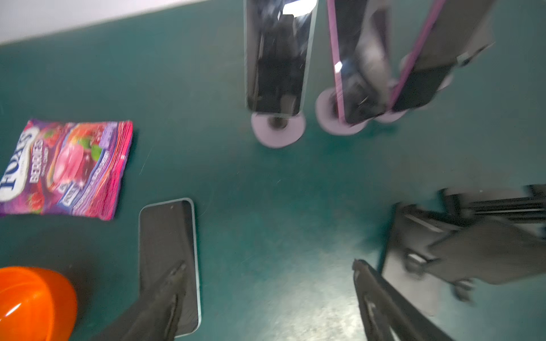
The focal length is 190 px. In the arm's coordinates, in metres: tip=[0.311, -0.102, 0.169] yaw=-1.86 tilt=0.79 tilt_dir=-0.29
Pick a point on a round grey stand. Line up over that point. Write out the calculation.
Round grey stand: at (277, 130)
Spot straight below the gripper: (267, 248)
Error right in the picture ≈ 0.017 m
Error up in the picture ≈ 0.163 m
Picture right, in the arm's axes = (cos(yaw), sin(yaw)) = (cos(-1.86), sin(-1.86)) = (-0.285, -0.958)
Picture up, in the arm's axes = (-sin(yaw), cos(yaw)) = (0.958, -0.285)
Move = error right · picture right + error up · picture up = 0.017 · (-0.285, -0.958) + 0.163 · (0.958, -0.285) = (0.151, -0.063) m
Target = tip + move = (0.311, -0.102) + (0.151, -0.063) = (0.462, -0.165) m
Length of the move = √(0.151² + (-0.063)²) = 0.164 m
Lined up before moving (within 0.02 m)? 0.164 ≥ 0.02, so no
